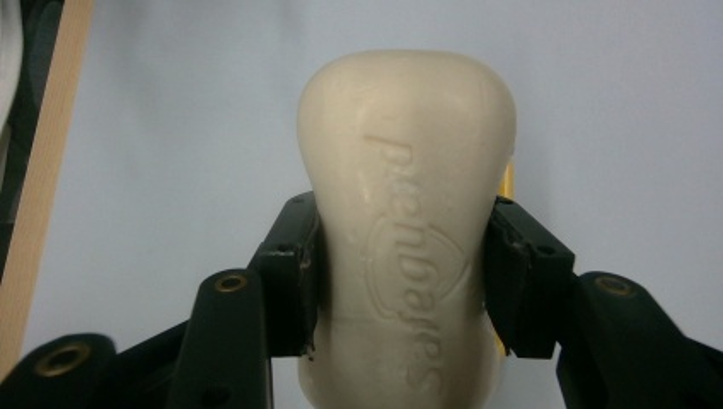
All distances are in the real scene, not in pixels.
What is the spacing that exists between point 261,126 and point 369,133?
187mm

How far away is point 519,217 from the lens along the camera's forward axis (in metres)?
0.08

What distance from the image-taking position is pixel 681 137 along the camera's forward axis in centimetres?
26.4

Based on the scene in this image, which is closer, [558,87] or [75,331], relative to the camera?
[75,331]

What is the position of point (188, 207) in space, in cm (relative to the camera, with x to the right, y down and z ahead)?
(-10.4, 0.2, 22.3)

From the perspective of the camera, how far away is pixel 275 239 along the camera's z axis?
7.4 cm

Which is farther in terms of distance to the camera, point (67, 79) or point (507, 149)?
point (67, 79)

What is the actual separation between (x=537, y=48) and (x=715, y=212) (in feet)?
0.55

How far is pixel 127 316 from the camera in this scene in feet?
0.69

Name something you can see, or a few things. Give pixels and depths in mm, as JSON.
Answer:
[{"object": "smooth cream soap bar", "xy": [408, 230], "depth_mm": 67}]

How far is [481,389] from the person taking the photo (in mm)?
77

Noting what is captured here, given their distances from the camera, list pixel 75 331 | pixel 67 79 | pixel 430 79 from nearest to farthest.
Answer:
pixel 430 79 → pixel 75 331 → pixel 67 79

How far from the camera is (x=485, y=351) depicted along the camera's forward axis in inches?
3.08

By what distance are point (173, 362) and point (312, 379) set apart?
3.0 centimetres

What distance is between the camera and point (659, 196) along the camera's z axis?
0.25 metres

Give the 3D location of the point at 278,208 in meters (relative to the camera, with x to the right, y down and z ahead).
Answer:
(-0.050, 0.003, 0.228)

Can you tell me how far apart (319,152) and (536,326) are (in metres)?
0.05

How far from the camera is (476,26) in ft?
0.86
